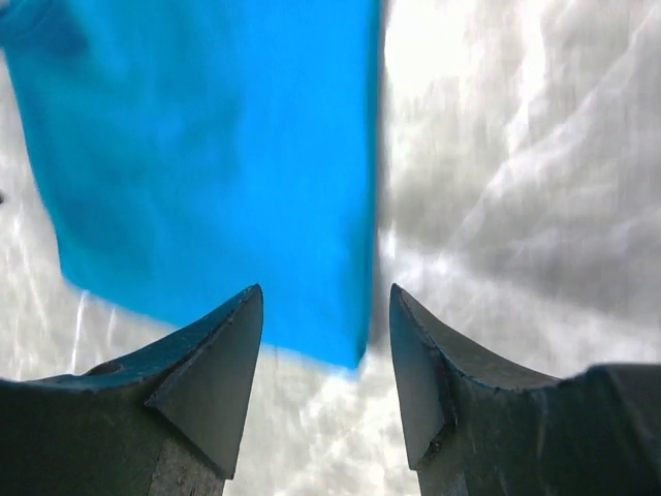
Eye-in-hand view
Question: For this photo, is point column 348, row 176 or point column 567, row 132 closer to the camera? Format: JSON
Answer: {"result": "point column 567, row 132"}

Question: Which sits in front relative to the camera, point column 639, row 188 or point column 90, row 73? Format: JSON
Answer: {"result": "point column 639, row 188"}

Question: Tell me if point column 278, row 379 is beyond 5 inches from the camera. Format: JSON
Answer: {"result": true}

